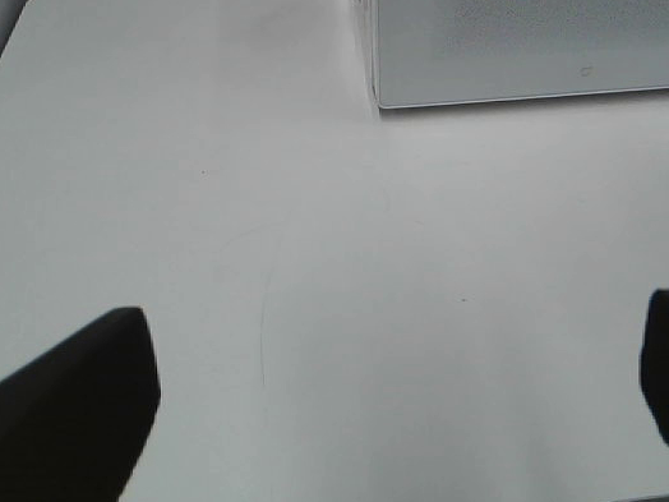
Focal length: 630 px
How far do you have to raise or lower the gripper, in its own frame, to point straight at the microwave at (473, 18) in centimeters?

3.9 up

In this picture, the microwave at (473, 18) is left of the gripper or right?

right

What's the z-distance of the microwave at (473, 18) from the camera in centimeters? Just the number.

50.0

